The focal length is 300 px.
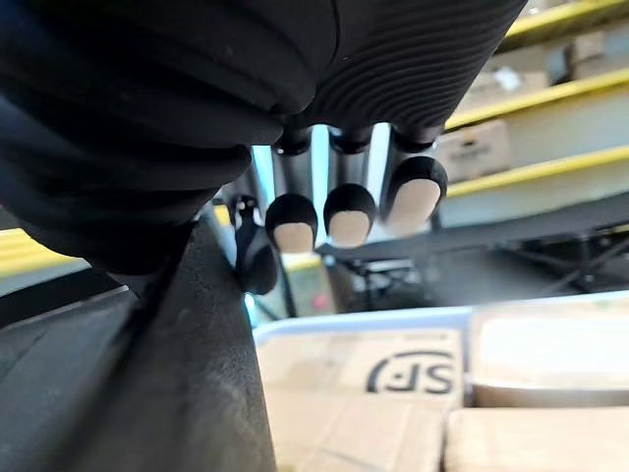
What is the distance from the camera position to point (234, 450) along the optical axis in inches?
3.71

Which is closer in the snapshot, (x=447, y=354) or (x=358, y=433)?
(x=358, y=433)

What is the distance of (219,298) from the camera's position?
0.286 feet

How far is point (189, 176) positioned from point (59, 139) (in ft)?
0.067

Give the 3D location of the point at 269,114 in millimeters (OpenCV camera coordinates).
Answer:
(-8, -28, 62)

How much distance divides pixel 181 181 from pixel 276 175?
48 millimetres

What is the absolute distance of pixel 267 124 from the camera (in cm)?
6.3

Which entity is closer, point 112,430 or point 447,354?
point 112,430

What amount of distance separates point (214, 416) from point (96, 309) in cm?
4.3

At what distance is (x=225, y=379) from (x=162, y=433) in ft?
0.073

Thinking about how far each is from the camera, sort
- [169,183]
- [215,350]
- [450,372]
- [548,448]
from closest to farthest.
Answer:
[169,183] → [215,350] → [548,448] → [450,372]

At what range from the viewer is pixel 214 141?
0.057 m

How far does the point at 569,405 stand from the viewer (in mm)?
194

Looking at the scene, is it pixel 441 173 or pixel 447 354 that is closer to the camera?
pixel 441 173

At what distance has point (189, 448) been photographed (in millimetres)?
76

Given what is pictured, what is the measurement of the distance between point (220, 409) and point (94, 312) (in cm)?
4.3

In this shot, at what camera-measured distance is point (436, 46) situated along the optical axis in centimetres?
6.0

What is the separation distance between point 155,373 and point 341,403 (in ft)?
0.659

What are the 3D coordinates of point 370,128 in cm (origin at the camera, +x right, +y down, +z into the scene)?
(1.8, -3.4, 8.5)

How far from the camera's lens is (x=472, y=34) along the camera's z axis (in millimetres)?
59

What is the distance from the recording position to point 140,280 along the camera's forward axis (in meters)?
0.070

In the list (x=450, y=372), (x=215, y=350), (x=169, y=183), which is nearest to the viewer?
(x=169, y=183)

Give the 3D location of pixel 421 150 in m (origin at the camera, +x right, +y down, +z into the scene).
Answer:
(0.036, -0.031, 0.094)
